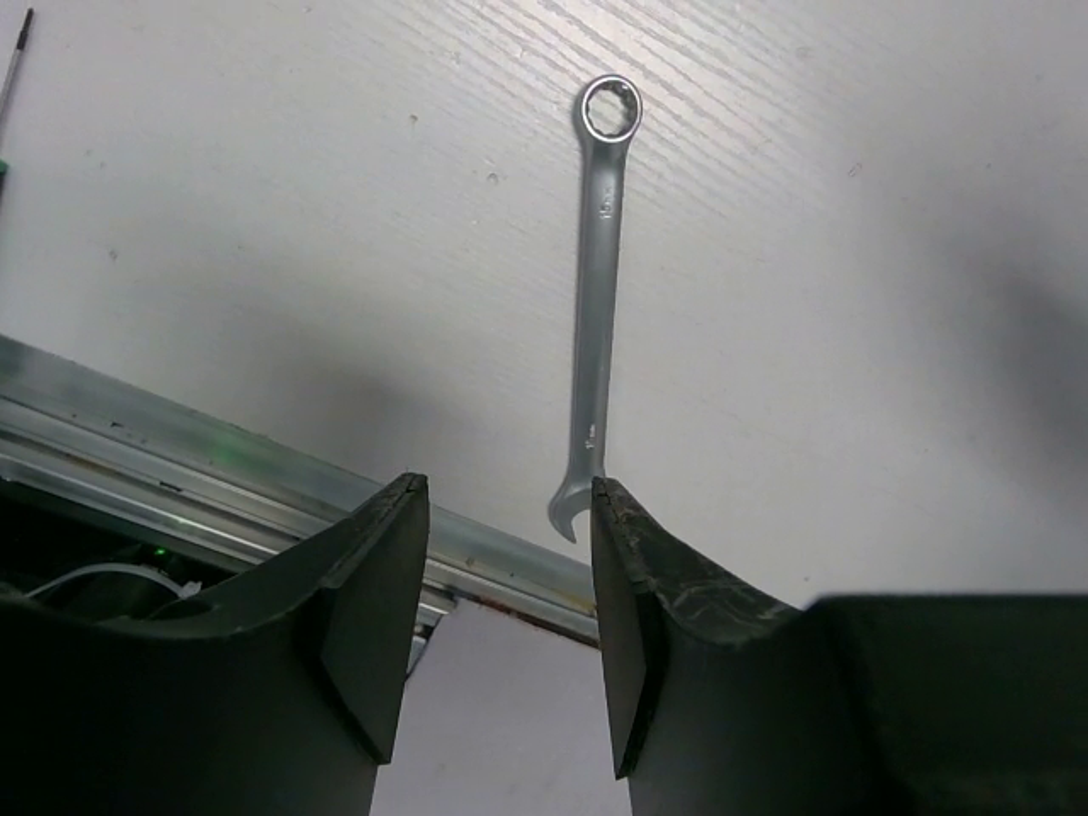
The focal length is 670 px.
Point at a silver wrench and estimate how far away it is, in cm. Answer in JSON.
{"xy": [606, 148], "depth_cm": 24.4}
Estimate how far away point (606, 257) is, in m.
0.26
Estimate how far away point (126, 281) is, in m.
0.24
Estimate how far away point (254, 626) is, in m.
0.07
